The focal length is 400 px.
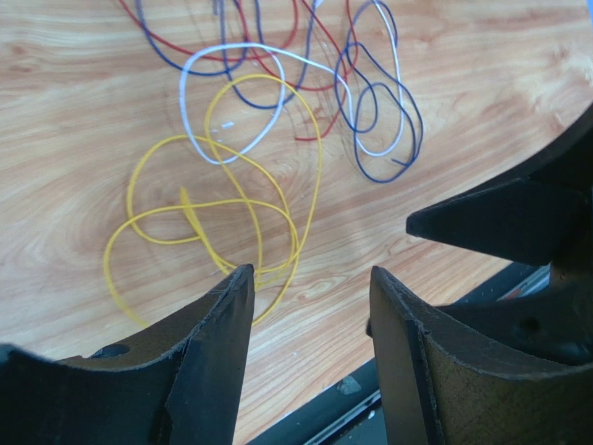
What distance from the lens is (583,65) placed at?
1.743ft

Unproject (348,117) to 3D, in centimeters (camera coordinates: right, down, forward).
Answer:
(4.4, -8.9, 33.8)

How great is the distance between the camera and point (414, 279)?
35.7 centimetres

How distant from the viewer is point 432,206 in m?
0.219

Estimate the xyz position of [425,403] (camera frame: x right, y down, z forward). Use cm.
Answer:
(2.4, 3.4, 7.4)

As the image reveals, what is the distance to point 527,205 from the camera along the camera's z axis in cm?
19.3

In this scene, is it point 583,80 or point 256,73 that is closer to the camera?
point 256,73

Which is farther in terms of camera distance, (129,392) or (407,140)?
(407,140)

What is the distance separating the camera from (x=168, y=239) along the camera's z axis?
0.263 m

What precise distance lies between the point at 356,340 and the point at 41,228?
23.2cm

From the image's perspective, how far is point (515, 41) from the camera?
461 millimetres

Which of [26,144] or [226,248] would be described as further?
[226,248]

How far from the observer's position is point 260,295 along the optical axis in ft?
0.946

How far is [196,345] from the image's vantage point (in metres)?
0.078

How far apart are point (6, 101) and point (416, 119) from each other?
313 mm

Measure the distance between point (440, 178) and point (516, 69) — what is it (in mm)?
196

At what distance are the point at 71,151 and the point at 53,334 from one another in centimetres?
10.6

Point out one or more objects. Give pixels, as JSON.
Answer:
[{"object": "yellow cable", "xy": [191, 208]}]
